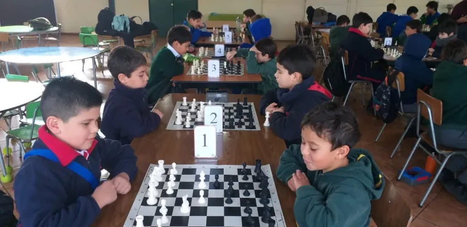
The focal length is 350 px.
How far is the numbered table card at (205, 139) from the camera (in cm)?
157.8
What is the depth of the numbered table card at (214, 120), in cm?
188.5
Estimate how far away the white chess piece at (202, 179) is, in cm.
136.9
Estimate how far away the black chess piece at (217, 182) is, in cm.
136.0
